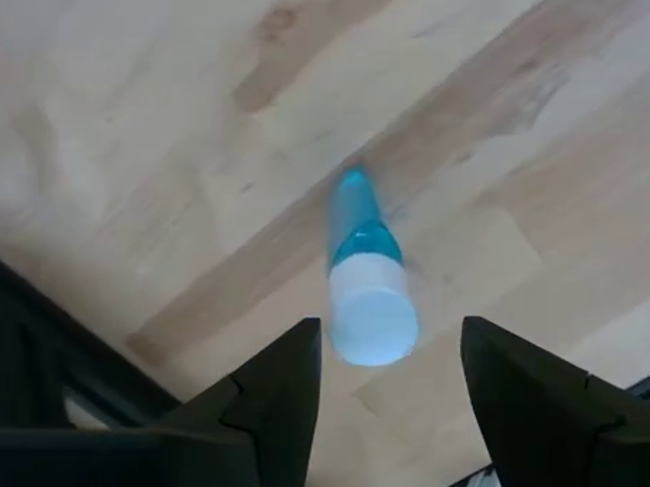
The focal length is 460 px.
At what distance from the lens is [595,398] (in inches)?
2.50

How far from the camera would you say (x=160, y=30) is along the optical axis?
17.5 cm

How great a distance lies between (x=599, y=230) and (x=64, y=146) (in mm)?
234

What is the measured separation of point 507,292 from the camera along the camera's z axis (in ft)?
0.71

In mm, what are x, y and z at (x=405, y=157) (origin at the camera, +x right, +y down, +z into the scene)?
(34, -36, 192)

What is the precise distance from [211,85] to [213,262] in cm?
7.8

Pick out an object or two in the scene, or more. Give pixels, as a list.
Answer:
- white cap (364,283)

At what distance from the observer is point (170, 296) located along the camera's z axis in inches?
8.77

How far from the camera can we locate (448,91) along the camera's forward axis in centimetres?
18.1

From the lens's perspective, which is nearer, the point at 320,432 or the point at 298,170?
the point at 298,170

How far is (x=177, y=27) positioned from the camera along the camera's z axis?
17.4 cm

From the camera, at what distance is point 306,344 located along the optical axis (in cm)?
8.7

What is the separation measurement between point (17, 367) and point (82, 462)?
0.675 feet

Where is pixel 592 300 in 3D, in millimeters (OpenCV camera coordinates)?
(130, 28, 215)

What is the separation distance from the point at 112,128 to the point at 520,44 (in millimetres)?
165

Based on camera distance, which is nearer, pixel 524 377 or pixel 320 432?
pixel 524 377

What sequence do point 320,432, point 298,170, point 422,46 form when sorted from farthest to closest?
point 320,432 → point 298,170 → point 422,46

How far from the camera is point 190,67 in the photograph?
180 mm
